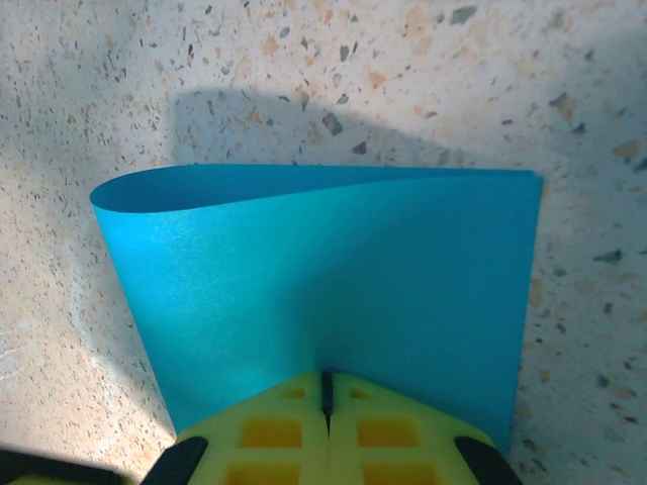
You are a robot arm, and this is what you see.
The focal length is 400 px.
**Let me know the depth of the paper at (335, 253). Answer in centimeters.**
7.9 centimetres.

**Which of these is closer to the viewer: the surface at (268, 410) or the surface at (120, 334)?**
The surface at (268, 410).

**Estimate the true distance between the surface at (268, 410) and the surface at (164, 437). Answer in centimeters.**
10.9 centimetres.

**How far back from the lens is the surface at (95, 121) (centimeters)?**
12.8 centimetres.

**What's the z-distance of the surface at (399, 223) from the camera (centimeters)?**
7.0 centimetres.

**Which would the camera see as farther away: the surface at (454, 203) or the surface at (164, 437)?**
The surface at (164, 437).

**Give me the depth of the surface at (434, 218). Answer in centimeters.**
6.6 centimetres.

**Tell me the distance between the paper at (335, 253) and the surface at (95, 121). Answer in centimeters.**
10.0 centimetres.

